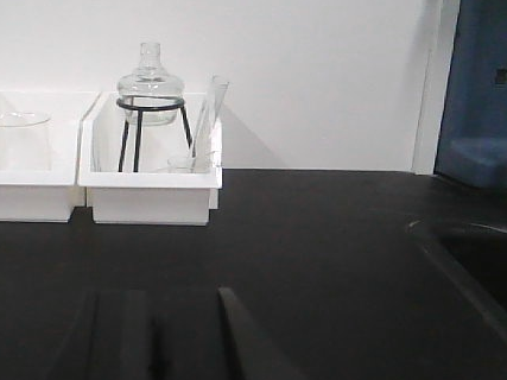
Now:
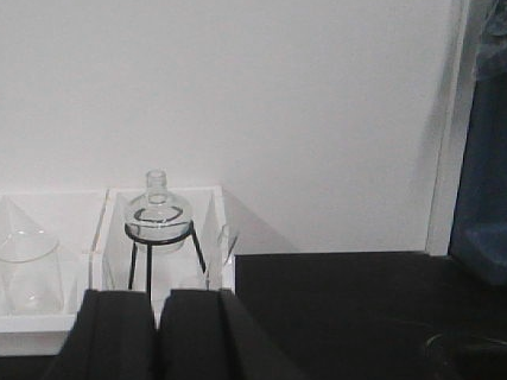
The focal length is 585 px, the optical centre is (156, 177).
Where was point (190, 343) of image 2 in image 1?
on the gripper
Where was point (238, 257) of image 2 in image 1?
[226, 169]
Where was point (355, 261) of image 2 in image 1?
[343, 175]
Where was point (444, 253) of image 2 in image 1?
[430, 172]
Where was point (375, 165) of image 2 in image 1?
[364, 77]
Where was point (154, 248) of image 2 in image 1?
[145, 117]
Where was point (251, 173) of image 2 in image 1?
[243, 81]
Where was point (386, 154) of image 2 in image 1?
[375, 66]
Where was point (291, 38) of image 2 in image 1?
out of view
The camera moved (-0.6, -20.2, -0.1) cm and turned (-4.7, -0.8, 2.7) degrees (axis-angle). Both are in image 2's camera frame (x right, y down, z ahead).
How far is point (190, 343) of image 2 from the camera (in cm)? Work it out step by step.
Same point in image 1: it moves with the camera, so can't triangulate
Depth by eye ≈ 9.8 cm
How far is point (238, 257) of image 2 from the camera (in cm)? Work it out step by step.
Same point in image 1: (226, 169)
Lens distortion: small
Without the rotation = (226, 169) rotated by (4.7, 0.8, -2.7) degrees = (233, 117)
Disparity in y = 117 − 257 = -140 px
Pixels from centre = 117 − 177 = -60 px
Depth = (focal length × move down − pixels from centre × move ahead) ÷ disparity = (585 × (-20.2) − (-60) × (-0.1)) ÷ (-140) = (-11817 − 6) ÷ (-140) = -11823 ÷ (-140) = 84.5 cm
